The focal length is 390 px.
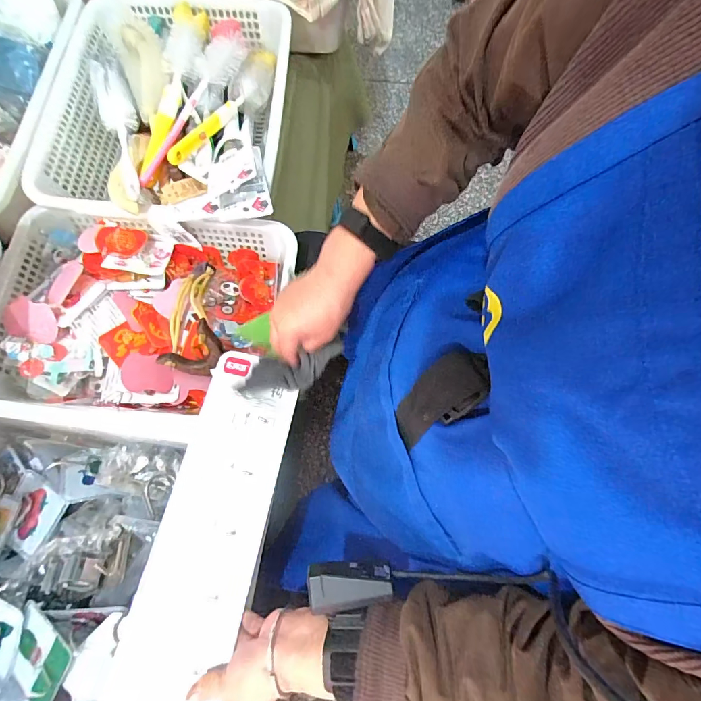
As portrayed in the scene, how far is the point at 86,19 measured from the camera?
706 mm

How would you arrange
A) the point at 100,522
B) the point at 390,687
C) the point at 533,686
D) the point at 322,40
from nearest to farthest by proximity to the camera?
1. the point at 533,686
2. the point at 390,687
3. the point at 100,522
4. the point at 322,40

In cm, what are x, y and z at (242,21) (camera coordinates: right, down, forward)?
(-19.3, -58.9, 70.5)

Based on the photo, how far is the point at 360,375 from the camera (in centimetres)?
46.1

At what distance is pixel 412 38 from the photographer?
1454mm

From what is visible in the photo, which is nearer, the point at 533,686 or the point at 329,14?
the point at 533,686

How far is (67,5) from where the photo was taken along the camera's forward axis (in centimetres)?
72.0

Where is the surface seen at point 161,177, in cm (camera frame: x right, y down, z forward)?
(-28.0, -25.5, 58.2)

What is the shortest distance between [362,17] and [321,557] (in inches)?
35.25

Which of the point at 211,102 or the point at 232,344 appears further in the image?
the point at 211,102

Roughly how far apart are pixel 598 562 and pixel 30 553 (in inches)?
21.93

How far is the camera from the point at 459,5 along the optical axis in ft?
5.017

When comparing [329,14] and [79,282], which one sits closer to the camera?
[79,282]

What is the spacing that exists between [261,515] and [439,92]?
421 millimetres

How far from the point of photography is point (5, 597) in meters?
0.415

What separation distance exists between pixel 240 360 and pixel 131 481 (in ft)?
0.648

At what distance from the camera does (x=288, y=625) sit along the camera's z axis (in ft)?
1.099

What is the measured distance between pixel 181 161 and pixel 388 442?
48.4 centimetres

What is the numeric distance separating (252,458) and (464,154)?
0.367m

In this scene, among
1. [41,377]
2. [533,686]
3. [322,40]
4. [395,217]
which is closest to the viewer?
[533,686]

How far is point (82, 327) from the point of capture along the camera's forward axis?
1.730ft

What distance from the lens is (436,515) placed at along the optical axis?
1.040 ft

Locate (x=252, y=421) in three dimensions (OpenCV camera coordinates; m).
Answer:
(-0.113, 0.081, 0.452)
